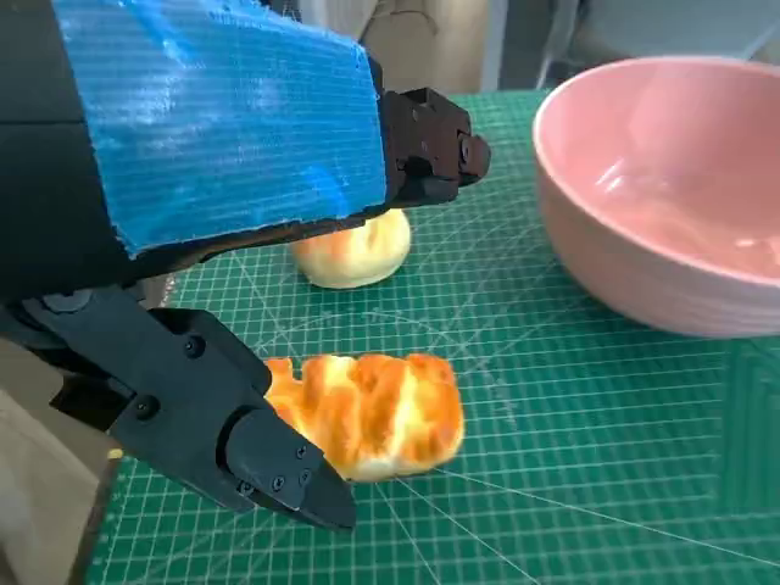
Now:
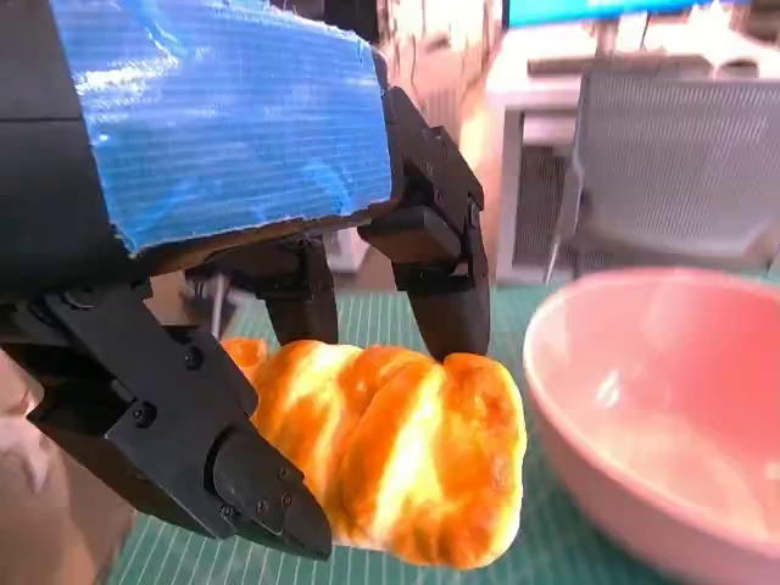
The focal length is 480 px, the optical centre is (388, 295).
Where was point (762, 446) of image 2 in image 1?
[739, 228]
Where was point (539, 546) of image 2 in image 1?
[535, 317]
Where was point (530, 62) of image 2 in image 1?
out of view
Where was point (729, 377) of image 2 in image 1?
[721, 166]
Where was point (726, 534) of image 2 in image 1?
[712, 271]
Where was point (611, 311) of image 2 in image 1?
[616, 101]
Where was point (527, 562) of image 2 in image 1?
[524, 328]
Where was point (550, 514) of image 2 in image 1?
[545, 293]
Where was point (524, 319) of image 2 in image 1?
[522, 124]
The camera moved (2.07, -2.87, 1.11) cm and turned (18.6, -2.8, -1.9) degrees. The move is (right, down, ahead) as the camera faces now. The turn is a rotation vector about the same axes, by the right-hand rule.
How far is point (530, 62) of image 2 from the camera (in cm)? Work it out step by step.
Same point in image 1: out of view, so can't triangulate
Depth ~ 117.7 cm
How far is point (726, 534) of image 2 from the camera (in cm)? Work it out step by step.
Same point in image 1: (712, 271)
Lens distortion: small
Without the rotation = (712, 271) rotated by (-18.6, 2.8, 1.9) degrees = (760, 445)
Shift in y = 445 - 534 = -89 px
Pixels from centre = 445 - 295 = 150 px
Depth = (focal length * move down - pixels from centre * move ahead) / shift = (480 * (-2.87) - 150 * 1.11) / (-89) = (-1377.6 - 166.5) / (-89) = -1544.1 / (-89) = 17.3 cm
